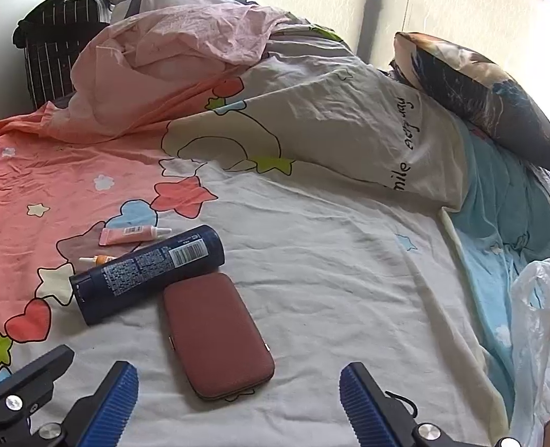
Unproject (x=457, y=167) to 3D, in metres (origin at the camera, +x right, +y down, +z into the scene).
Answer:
(0.283, -0.099, 0.431)

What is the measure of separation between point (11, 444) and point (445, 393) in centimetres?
28.9

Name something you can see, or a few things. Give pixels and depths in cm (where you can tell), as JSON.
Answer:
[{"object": "pink tube", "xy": [130, 236], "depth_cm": 29.3}, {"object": "small orange tube", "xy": [98, 260]}, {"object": "dark blue bottle", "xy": [148, 270], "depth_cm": 23.6}, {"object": "maroon zip case", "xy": [216, 341], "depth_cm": 21.1}, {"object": "clear plastic bag", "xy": [538, 338]}]

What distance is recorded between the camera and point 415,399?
0.207m

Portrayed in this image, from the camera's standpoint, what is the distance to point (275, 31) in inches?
19.40

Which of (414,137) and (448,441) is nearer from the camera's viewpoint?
(448,441)

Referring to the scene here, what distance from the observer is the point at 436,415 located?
19.6 centimetres

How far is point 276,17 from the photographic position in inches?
19.70

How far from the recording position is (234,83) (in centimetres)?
46.4

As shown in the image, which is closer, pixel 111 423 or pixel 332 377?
pixel 111 423

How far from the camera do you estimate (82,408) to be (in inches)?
2.64

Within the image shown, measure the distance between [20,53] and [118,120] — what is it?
78.3cm

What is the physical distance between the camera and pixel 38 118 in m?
0.496

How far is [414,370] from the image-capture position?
22.8 cm

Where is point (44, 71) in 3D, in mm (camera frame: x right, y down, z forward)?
(-674, -519, 707)

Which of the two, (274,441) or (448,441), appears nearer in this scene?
(448,441)

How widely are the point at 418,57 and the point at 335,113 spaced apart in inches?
7.97

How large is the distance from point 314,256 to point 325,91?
0.256 m
